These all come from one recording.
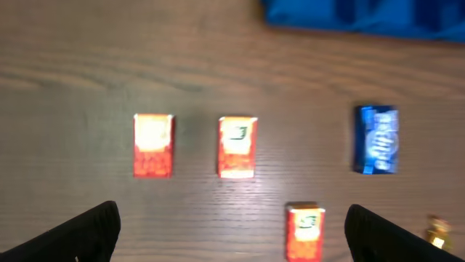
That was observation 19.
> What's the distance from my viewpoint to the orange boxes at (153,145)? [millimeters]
about 230 mm
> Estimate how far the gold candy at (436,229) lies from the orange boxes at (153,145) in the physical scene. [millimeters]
about 360 mm
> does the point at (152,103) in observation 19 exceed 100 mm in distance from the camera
yes
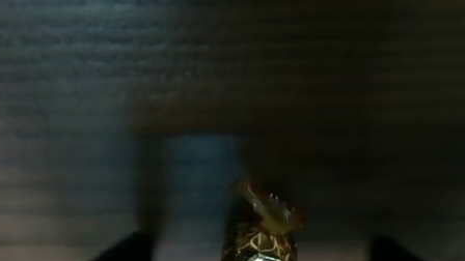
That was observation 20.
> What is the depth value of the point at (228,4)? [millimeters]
about 67 mm
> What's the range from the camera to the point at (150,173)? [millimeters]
about 89 mm
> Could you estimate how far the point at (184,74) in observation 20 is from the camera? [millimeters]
about 75 mm
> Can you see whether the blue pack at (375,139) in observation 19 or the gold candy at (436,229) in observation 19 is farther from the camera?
the gold candy
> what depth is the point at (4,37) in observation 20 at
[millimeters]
about 72 mm
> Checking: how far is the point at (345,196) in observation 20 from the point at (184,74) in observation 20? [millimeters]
about 54 mm
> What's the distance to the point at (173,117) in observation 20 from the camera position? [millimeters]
about 80 mm
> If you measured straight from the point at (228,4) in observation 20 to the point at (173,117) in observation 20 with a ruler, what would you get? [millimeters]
about 29 mm
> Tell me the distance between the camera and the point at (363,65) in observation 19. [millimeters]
about 278 mm
